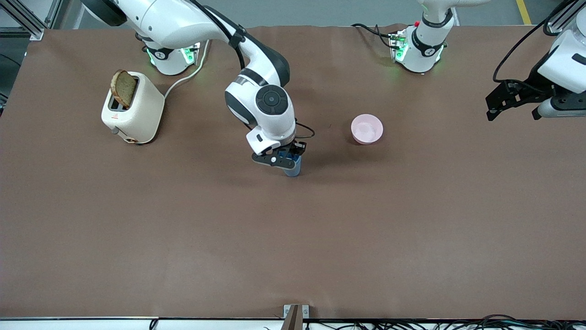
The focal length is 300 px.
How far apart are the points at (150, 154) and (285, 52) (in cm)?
70.4
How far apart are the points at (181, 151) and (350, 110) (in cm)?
69.0
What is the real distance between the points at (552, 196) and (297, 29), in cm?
119.3
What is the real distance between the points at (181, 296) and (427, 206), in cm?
89.6
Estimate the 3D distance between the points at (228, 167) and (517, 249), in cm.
104.9
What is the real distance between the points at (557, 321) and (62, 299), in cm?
158.0
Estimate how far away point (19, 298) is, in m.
0.996
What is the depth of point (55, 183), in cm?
113.5
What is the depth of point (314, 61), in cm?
130.2
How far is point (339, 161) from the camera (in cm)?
114.5
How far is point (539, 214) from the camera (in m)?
1.058
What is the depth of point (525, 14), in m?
2.428
